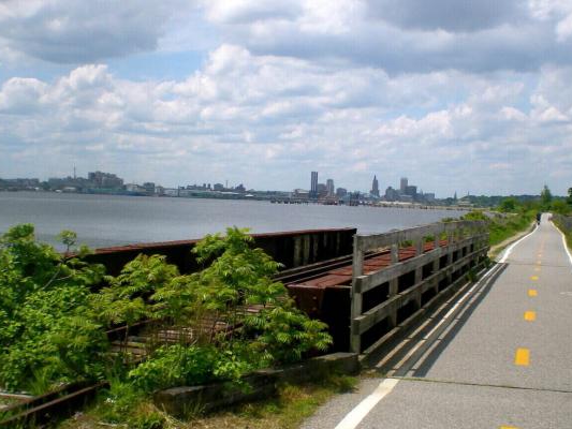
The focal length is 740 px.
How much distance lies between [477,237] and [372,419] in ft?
53.1

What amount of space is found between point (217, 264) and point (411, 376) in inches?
102

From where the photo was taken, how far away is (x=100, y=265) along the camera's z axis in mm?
8606

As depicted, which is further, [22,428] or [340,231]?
[340,231]

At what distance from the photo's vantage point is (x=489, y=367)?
8.77 meters

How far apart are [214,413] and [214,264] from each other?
1.70m

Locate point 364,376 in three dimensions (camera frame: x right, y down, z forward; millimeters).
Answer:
(873, 1810, 8226)

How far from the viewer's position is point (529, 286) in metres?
17.6

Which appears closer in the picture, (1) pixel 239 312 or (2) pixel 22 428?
(2) pixel 22 428

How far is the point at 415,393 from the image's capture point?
296 inches

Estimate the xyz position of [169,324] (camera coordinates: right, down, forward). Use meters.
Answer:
(-1.20, 1.13, 7.64)

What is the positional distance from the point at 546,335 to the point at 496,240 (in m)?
32.8

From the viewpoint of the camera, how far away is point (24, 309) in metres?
7.46

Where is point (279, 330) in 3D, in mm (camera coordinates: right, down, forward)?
(-63, 1159, 7385)

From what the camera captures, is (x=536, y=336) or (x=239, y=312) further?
(x=536, y=336)

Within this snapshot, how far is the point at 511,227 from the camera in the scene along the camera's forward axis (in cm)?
6043

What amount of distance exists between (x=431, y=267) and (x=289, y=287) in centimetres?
735

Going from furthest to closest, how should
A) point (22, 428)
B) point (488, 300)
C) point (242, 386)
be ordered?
point (488, 300)
point (242, 386)
point (22, 428)

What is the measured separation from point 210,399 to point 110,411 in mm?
847

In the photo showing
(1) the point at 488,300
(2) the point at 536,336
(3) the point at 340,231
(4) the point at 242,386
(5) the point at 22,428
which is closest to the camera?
(5) the point at 22,428

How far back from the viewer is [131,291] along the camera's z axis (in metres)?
7.60

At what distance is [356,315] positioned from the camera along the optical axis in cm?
871

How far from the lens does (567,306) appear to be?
14312 millimetres
